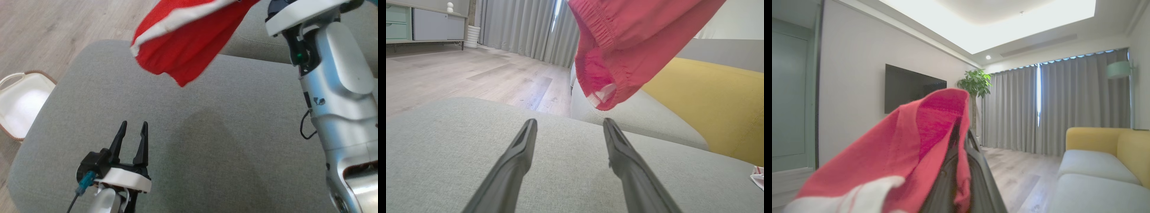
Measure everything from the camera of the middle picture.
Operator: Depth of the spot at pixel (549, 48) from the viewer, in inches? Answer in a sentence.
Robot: In camera coordinates, the spot at pixel (549, 48) has a depth of 139 in.
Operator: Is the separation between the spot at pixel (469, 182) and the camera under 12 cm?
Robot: No
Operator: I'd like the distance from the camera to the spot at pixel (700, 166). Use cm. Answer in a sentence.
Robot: The estimated depth of the spot at pixel (700, 166) from the camera is 40 cm.
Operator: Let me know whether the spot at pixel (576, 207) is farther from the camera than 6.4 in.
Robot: Yes
